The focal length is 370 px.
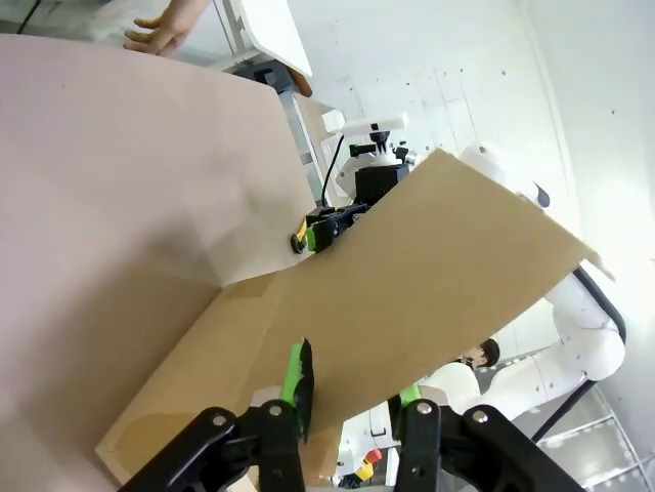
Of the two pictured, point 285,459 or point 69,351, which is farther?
point 69,351

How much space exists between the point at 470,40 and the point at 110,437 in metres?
3.267

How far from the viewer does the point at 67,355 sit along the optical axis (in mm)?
185

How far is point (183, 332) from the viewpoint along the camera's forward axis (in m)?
0.304

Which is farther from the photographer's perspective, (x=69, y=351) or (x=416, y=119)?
(x=416, y=119)

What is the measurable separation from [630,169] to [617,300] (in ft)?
4.136

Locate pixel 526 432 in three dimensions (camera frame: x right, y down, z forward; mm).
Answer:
(1693, 1539, 2593)

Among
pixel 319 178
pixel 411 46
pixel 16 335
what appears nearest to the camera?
pixel 16 335

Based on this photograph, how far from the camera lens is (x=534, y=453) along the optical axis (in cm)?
8.2

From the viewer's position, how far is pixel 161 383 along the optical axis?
237 millimetres

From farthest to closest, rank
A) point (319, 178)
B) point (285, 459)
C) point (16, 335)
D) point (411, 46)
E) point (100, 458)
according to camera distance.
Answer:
point (411, 46), point (319, 178), point (100, 458), point (16, 335), point (285, 459)

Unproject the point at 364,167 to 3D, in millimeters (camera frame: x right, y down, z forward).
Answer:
(44, -102, 442)

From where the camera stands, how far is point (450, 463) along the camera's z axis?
3.85 inches

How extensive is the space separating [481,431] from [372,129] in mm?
368

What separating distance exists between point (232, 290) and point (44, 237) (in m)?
0.193

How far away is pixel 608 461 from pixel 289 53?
364.6cm

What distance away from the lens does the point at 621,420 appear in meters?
2.557

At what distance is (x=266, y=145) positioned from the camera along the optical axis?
61.2cm

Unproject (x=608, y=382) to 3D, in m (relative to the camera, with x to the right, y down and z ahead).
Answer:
(2.855, 1.335, 2.839)

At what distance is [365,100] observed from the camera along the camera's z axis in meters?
2.880

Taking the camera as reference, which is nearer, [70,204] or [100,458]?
[100,458]

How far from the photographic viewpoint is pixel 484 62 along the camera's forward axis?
8.544 feet

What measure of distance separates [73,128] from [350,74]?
293.4 centimetres
